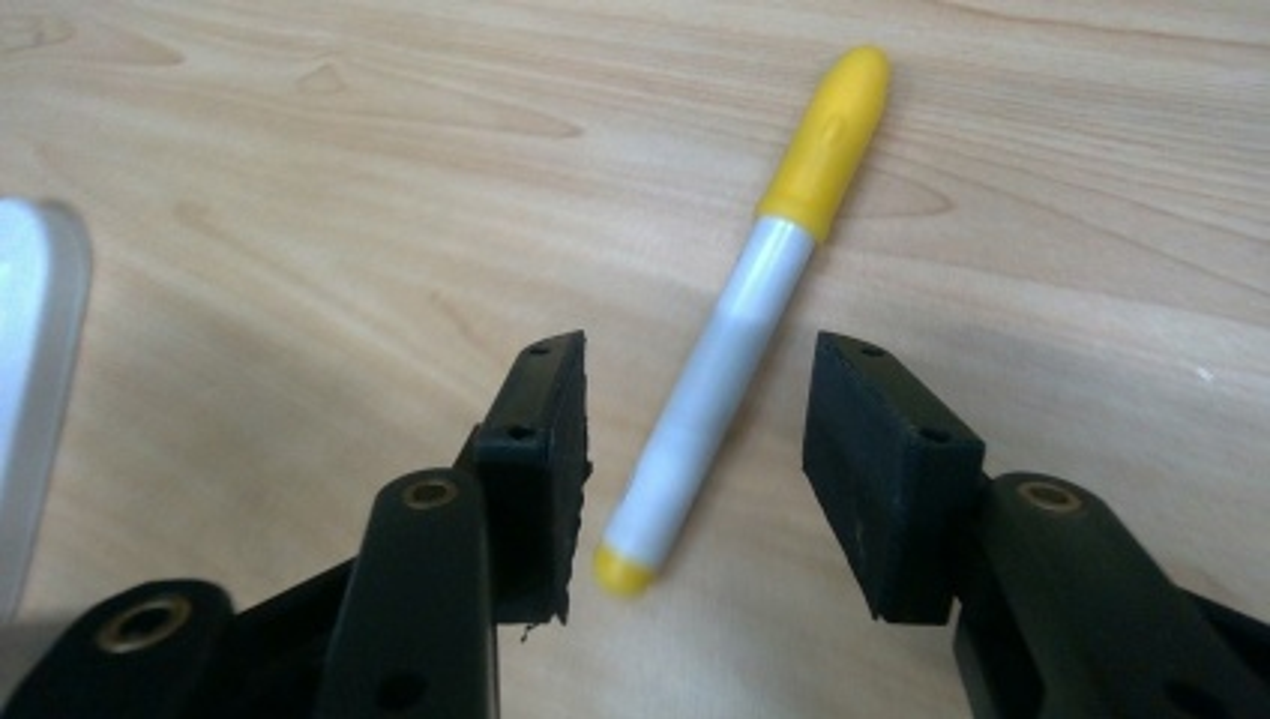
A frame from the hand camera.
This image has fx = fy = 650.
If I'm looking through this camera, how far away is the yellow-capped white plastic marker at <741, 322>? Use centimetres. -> 14.2 centimetres.
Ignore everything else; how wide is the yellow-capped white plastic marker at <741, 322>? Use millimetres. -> 13 millimetres.
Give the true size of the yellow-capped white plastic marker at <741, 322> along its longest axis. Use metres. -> 0.132 metres.
